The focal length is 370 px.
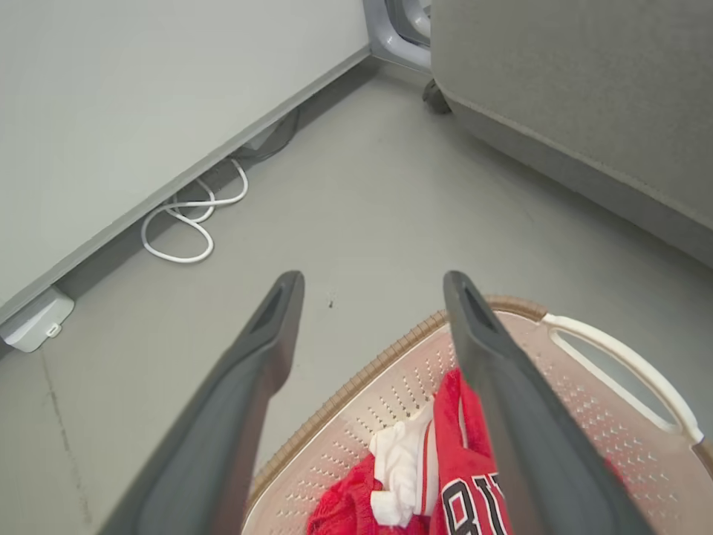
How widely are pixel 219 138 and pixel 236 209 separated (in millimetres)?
114

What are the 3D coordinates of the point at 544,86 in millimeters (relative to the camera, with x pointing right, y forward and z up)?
(190, 345, 183)

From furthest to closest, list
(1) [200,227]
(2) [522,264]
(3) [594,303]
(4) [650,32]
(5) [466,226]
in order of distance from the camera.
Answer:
(1) [200,227], (5) [466,226], (2) [522,264], (3) [594,303], (4) [650,32]

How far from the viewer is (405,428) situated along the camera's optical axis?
0.345 meters

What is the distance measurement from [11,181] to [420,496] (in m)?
0.551

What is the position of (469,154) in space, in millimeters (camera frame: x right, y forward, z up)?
(183, 567, 182)

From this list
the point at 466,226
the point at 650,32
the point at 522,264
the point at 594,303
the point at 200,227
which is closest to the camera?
the point at 650,32

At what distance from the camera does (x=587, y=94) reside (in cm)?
31.4

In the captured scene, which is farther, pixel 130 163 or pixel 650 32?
pixel 130 163

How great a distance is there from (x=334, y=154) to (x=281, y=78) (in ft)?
0.473

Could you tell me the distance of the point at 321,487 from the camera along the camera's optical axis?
0.324m

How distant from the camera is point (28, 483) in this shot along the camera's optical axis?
18.08 inches

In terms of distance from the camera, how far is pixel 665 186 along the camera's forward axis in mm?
309

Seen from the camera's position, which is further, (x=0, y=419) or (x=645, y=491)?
(x=0, y=419)

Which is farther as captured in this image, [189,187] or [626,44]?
[189,187]

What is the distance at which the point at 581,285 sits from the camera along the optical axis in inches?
16.65

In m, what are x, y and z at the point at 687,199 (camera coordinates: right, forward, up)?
(0.300, 0.299, 0.062)

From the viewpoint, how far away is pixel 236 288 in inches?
21.09

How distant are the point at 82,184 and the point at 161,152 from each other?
106 mm

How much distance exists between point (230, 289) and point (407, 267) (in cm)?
25.4

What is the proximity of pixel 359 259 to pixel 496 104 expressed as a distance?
0.263 meters

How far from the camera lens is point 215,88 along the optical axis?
0.526 meters

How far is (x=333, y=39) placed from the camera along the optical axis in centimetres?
59.9
